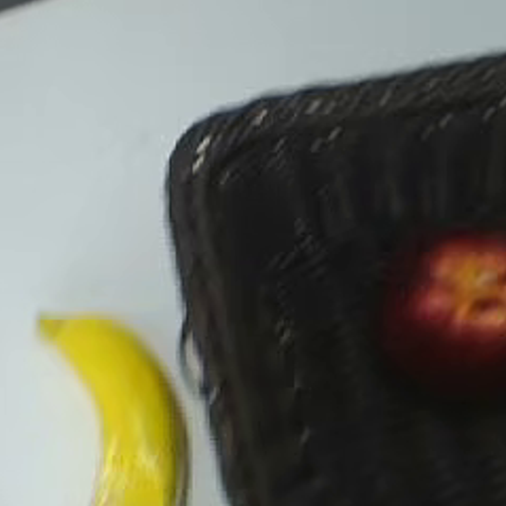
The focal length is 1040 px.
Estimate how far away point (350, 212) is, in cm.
49.5
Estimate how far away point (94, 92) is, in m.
0.548
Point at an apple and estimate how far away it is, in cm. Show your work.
Position in the image: (471, 324)
Edge pixels: (473, 233), (473, 396)
Size in pixels = 396 - 233 = 163 px
Physical size: about 7.2 cm
Distance from the camera = focal length * physical size / size in pixels = 1040 * 7.2 / 163 = 45.9 cm
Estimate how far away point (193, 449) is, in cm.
49.2
